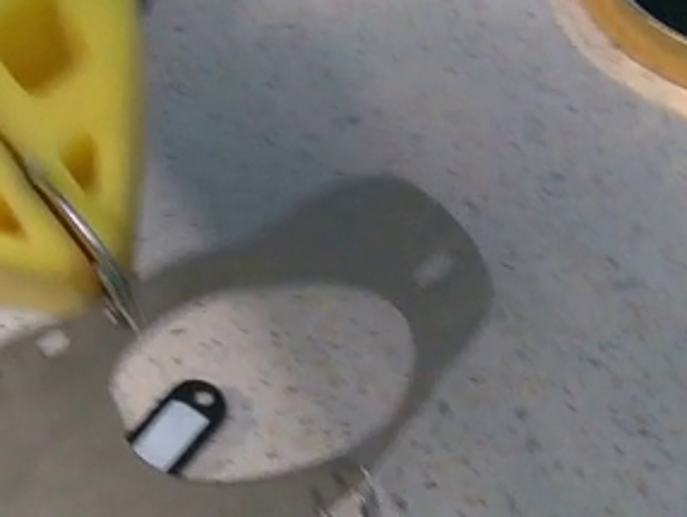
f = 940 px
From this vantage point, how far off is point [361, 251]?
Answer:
36.4 cm
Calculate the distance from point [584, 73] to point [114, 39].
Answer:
34.8 cm
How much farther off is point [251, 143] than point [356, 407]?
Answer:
6.9 cm
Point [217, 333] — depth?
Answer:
33.7 cm
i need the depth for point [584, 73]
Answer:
43.0 cm
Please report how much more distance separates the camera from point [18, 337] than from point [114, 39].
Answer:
19.8 cm
